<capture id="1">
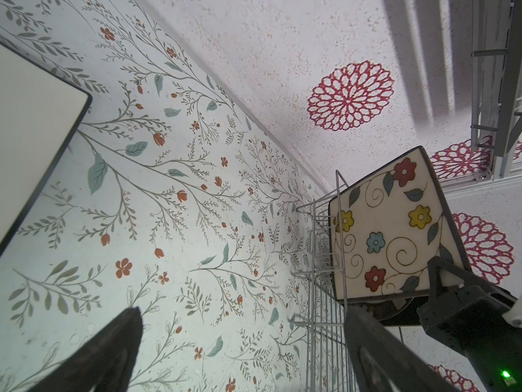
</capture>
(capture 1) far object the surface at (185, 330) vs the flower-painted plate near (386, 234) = flower-painted plate near (386, 234)
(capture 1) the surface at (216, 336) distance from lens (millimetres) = 276
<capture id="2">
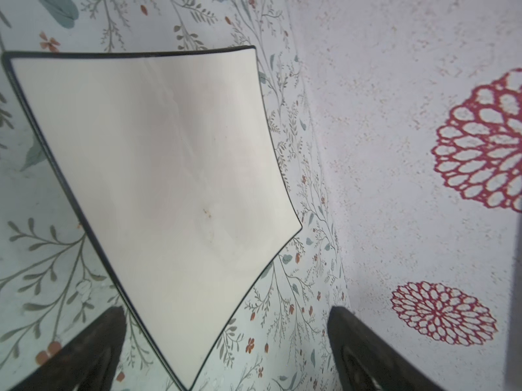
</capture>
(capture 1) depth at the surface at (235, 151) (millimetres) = 399
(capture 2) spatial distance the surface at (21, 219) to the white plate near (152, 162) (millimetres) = 81
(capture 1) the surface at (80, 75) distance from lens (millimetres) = 215
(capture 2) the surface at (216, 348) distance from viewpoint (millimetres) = 227
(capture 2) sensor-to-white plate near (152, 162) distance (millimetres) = 151
